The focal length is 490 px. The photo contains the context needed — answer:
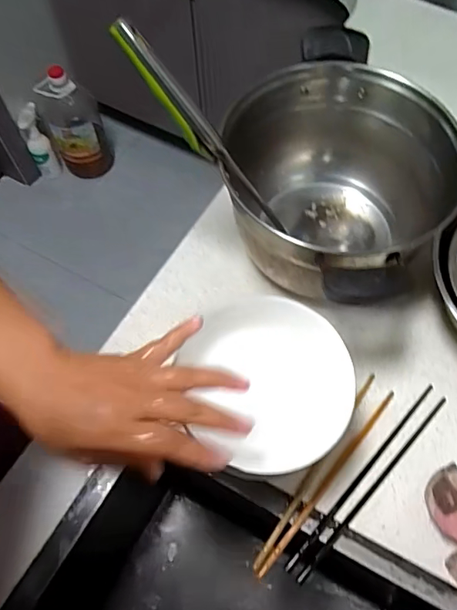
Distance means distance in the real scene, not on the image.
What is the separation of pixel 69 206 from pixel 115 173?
18.7cm

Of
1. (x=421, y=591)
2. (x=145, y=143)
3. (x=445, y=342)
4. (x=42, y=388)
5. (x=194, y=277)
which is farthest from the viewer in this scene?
(x=145, y=143)

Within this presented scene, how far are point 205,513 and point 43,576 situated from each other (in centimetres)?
23.4

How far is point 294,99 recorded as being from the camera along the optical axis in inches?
21.56

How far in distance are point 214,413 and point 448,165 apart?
36.7cm

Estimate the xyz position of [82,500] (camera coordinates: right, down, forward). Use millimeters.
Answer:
(-141, 191, 486)

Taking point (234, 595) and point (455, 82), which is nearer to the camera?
point (234, 595)

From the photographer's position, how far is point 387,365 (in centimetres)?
52.3

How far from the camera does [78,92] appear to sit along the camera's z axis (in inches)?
57.13

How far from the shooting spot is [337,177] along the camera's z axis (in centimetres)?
62.7

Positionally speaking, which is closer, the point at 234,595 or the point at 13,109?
the point at 234,595

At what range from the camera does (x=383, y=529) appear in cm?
45.2

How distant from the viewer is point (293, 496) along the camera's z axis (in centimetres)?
46.8

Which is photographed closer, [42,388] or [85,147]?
[42,388]

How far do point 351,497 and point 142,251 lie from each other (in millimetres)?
1332

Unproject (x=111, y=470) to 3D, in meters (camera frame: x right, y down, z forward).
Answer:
(-0.116, 0.167, 0.497)

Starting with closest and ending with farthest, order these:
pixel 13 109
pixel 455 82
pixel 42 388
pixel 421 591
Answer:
pixel 42 388 → pixel 421 591 → pixel 455 82 → pixel 13 109

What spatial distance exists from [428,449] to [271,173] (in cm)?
37.6

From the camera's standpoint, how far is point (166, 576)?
617 mm

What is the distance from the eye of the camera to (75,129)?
1.49 meters

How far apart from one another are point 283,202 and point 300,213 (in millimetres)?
28

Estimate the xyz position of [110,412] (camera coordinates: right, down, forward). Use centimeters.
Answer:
(-7.4, 6.8, 31.6)

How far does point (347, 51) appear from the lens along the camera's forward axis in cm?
54.4
